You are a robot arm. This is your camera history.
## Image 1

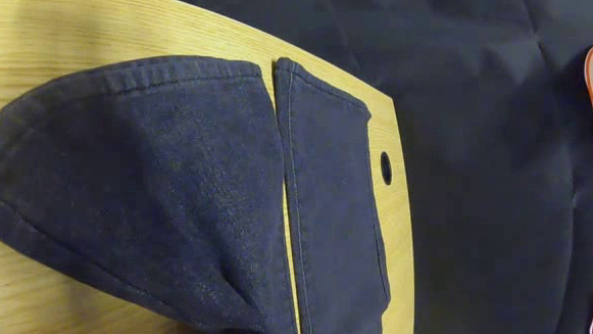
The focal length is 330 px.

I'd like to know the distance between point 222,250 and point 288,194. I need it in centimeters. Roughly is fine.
9 cm.
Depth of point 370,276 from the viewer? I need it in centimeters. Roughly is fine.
38 cm.
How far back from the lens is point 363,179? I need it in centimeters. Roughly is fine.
41 cm.
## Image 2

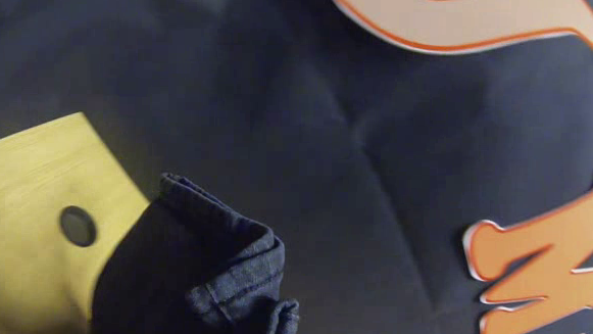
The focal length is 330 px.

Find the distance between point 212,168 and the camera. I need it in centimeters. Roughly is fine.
48 cm.
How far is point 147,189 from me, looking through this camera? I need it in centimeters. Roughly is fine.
52 cm.
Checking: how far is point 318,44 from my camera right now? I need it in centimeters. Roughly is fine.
38 cm.
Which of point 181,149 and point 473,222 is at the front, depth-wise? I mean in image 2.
Point 473,222.
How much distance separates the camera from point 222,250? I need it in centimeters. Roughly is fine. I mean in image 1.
18 cm.
